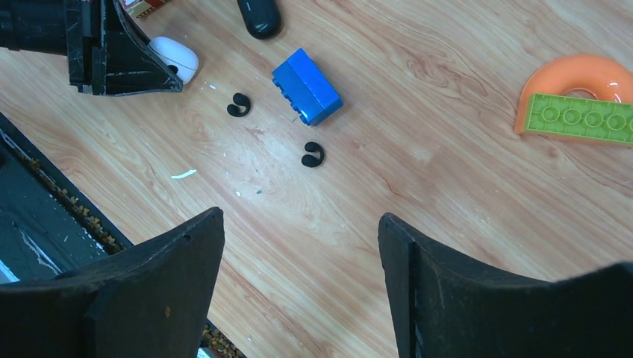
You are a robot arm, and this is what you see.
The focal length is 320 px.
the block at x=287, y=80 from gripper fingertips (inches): 8
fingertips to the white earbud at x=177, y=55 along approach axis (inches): 9
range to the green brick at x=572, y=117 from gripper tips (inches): 10
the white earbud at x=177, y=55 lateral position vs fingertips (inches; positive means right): -6
